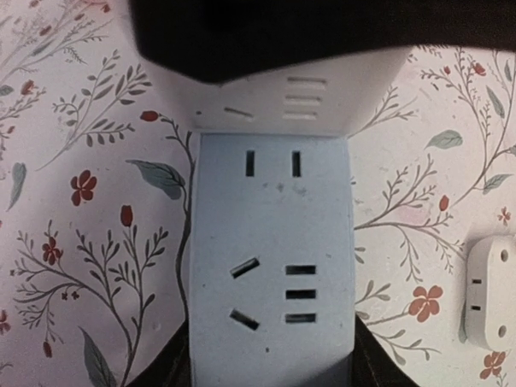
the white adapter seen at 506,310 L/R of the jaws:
Right.
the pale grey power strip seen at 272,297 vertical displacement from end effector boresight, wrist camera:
Up 0.03 meters.
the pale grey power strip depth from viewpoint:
0.07 meters.
